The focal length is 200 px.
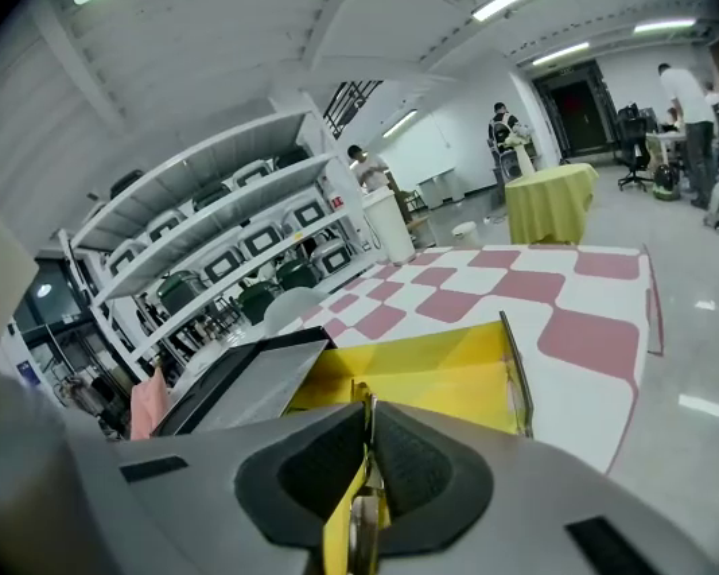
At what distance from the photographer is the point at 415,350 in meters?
0.18

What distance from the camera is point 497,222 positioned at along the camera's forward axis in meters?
2.60

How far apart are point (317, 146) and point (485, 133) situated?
12.469ft

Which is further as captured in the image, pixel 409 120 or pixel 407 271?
pixel 409 120

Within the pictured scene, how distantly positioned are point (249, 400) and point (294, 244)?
1312 millimetres

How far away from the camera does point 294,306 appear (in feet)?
3.10

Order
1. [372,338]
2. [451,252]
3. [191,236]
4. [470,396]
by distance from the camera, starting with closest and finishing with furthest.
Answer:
[470,396], [372,338], [451,252], [191,236]

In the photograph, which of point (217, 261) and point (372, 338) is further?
point (217, 261)

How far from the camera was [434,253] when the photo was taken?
489 mm

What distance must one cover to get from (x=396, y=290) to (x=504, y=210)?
12.168 feet

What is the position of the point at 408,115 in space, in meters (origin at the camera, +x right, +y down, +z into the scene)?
(1.098, -4.106, 3.999)

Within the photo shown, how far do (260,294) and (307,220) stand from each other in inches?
26.05

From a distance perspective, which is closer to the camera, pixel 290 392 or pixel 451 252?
pixel 290 392

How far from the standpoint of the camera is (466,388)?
0.15m

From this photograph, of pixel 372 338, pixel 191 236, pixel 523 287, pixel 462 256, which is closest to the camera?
pixel 523 287

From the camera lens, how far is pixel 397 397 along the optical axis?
0.17 meters

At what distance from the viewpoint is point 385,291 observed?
43.0 cm

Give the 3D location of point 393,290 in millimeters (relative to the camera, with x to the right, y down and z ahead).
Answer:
(70, 5, 414)

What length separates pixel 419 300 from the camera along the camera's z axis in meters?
0.33

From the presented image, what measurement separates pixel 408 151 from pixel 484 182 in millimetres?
2073

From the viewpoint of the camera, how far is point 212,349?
1.20m

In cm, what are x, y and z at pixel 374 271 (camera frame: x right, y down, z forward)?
(4.6, -4.8, 60.0)

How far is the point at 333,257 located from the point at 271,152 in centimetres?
119.5
